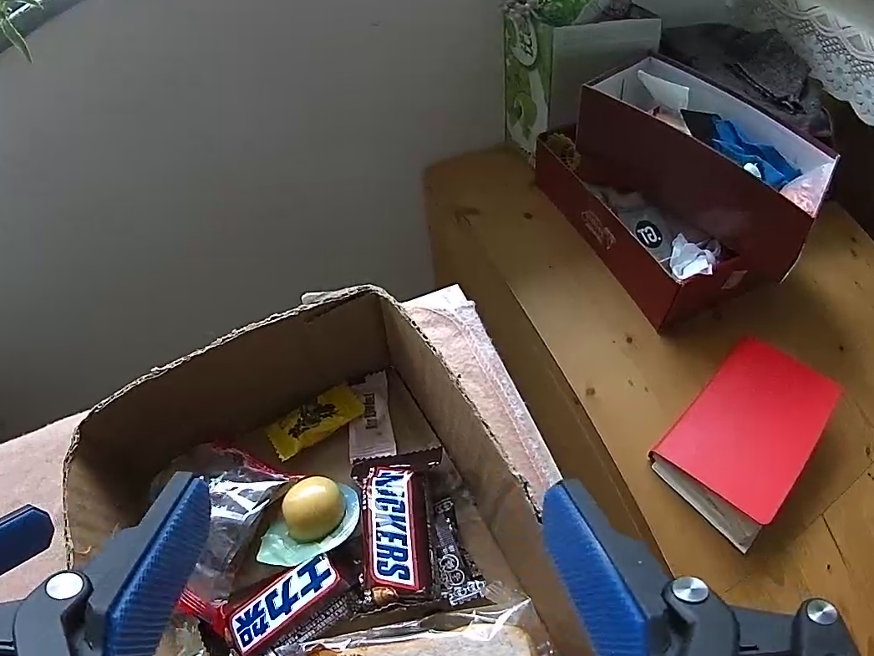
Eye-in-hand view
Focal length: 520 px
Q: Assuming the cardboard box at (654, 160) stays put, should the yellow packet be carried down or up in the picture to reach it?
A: up
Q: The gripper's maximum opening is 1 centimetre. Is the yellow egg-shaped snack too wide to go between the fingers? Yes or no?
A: yes
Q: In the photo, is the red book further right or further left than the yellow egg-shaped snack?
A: right
